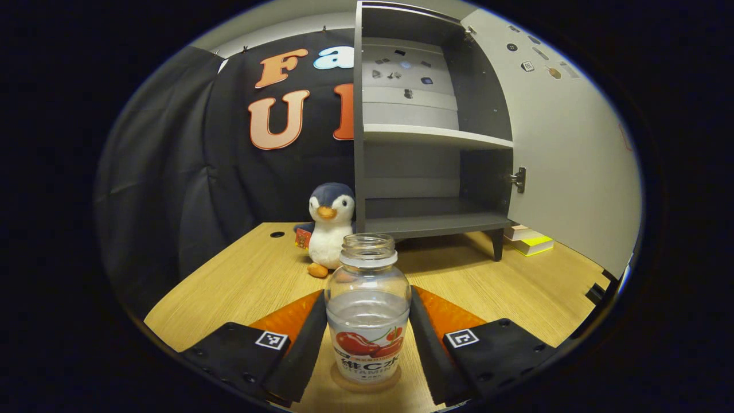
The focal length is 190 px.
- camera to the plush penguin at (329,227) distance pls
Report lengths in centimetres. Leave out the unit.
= 37.5
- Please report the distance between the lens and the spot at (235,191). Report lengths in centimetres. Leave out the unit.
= 73.5
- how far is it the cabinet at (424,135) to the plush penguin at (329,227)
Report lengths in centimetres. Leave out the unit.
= 27.6
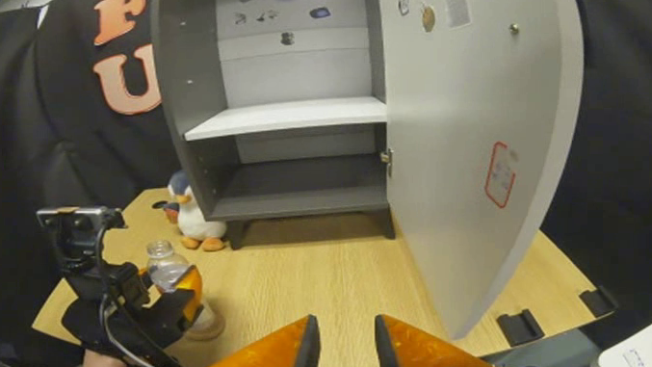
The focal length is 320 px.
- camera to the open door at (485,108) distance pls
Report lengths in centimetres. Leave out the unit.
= 21.1
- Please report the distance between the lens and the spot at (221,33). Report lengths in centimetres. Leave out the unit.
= 71.1
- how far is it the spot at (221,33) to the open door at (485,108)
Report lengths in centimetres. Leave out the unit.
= 76.1
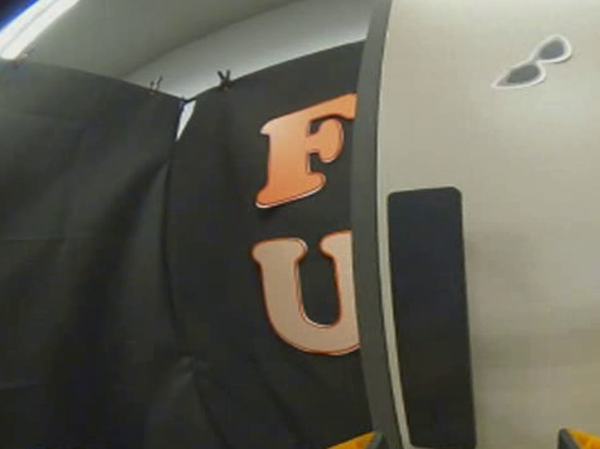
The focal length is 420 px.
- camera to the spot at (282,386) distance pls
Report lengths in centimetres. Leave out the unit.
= 75.3
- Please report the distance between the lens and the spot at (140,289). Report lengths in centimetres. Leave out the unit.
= 87.3
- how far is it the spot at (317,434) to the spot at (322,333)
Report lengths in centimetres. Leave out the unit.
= 24.0
